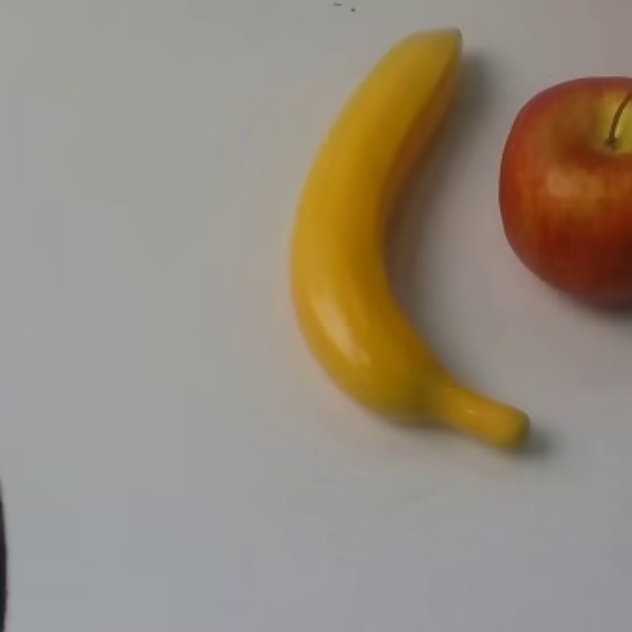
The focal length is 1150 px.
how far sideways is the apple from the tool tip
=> right: 0.089 m
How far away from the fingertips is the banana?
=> approx. 0.300 m
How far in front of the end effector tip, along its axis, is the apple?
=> approx. 0.255 m
